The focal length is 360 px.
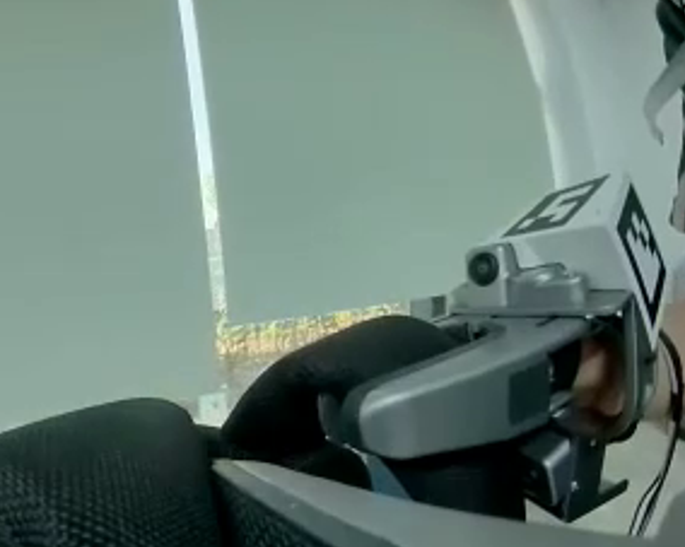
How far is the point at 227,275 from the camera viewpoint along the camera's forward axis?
1046 millimetres

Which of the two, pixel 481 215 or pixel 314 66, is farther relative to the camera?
pixel 481 215

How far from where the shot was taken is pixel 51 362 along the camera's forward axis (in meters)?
0.746

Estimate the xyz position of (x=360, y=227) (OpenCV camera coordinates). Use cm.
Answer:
(6.4, -15.7, 131.4)

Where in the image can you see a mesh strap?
(97,512)

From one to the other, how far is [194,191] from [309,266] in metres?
0.440

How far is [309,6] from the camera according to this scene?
1.233m

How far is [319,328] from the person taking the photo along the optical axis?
1359 millimetres

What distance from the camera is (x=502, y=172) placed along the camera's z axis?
1800 millimetres

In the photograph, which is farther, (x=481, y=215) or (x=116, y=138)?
(x=481, y=215)

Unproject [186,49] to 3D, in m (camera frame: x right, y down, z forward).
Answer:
(-0.428, -0.722, 0.976)

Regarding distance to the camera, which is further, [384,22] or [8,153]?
[384,22]

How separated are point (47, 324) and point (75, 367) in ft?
0.493

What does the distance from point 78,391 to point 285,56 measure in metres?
1.275

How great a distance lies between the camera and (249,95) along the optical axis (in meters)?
1.090

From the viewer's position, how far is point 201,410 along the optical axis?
1155 mm

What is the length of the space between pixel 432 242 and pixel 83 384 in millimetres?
1333

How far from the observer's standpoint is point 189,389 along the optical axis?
965 mm
